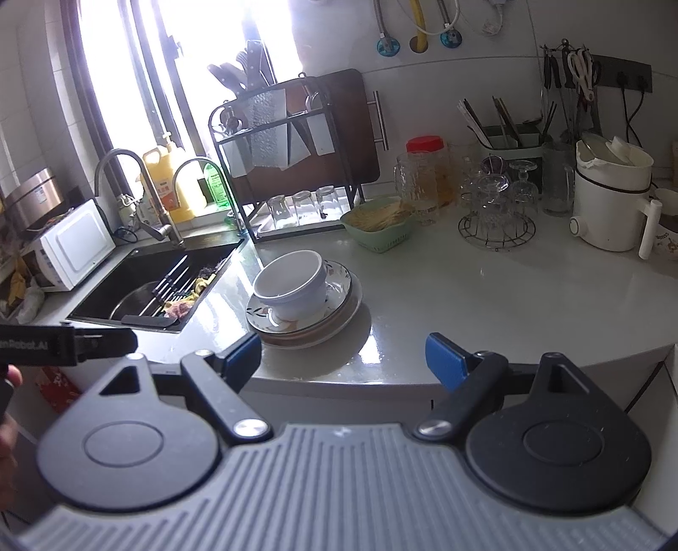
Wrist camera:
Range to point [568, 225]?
0.554 metres.
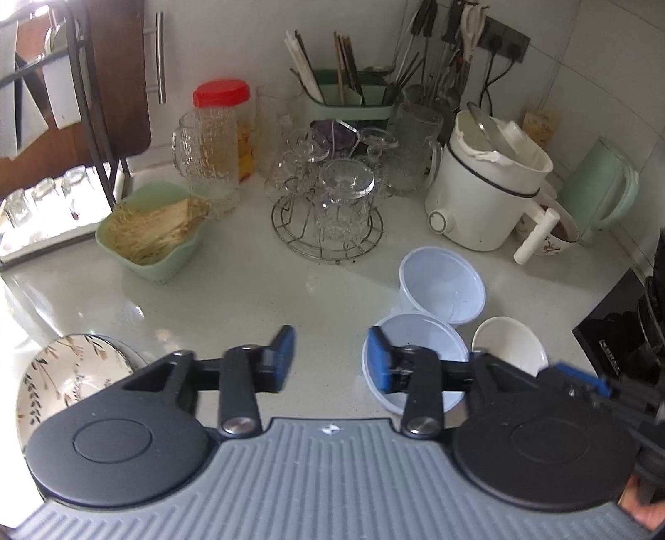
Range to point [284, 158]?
0.417 metres.
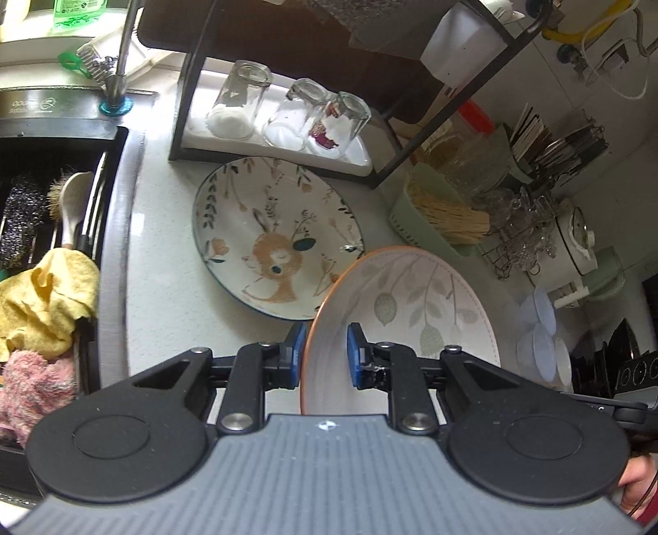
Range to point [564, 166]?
0.648 metres.
